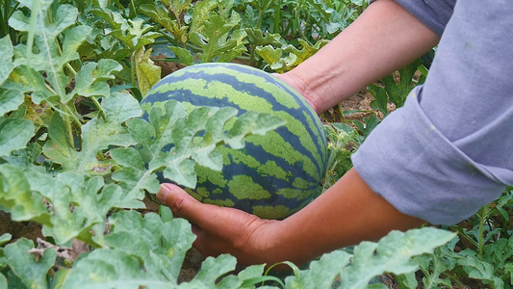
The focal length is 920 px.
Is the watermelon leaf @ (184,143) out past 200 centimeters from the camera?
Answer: no
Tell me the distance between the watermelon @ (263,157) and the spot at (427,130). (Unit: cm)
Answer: 25.8 centimeters
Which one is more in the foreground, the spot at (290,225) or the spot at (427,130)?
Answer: the spot at (427,130)
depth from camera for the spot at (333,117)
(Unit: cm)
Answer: 161.4 centimeters
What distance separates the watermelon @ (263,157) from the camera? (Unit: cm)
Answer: 118.5 centimeters
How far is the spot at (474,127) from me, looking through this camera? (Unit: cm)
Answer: 98.9 centimeters
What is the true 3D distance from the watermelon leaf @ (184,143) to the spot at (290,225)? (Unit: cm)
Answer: 19.8 centimeters
